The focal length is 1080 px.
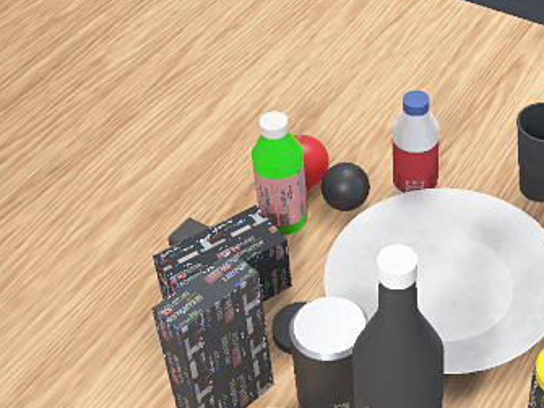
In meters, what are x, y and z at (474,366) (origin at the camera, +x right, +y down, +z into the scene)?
(0.201, 0.162, 1.076)

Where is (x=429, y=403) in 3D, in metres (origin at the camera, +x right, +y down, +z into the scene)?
(0.129, 0.165, 0.898)

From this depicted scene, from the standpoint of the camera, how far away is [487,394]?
1079mm

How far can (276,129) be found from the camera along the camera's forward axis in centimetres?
115.9

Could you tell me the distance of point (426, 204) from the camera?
4.084 ft

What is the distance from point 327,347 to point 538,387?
19.4 cm

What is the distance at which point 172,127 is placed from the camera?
1402mm

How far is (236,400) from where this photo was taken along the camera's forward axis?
1078 mm

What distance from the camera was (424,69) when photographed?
1.45 meters

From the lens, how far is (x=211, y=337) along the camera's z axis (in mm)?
993

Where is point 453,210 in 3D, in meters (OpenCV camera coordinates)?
(0.208, 0.009, 1.238)

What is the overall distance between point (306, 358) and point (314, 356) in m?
0.01

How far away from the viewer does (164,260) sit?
114.2 cm

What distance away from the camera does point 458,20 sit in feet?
4.97
